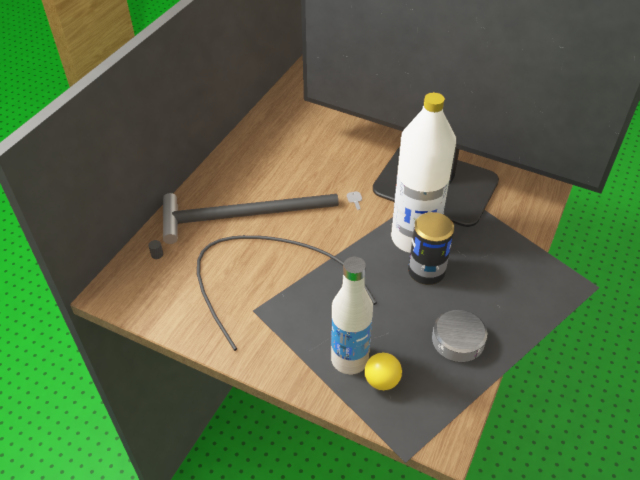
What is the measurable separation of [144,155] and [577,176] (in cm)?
76.9

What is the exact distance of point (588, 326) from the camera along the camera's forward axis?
2.18 metres

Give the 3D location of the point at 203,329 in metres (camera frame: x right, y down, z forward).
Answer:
(-0.195, 0.150, 1.151)

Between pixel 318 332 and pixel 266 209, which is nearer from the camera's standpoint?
pixel 318 332

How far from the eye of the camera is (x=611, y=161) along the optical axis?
3.787 ft

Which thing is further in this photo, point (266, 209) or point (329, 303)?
point (266, 209)

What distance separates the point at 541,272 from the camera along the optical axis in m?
1.23

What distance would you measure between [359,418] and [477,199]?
524 mm

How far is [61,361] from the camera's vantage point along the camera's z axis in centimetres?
209.9

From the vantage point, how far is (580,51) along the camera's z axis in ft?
3.46

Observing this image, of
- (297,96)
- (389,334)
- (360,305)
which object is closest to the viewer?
(360,305)

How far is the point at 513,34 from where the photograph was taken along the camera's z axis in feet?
3.56

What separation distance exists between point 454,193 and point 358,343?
0.46 metres

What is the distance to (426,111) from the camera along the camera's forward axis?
3.506 ft

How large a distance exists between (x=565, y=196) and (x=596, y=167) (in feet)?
0.63

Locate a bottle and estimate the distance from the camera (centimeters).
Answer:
(351,320), 98.6 centimeters

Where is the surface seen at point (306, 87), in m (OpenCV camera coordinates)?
(-0.027, -0.303, 1.370)

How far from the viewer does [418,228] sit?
1.14m
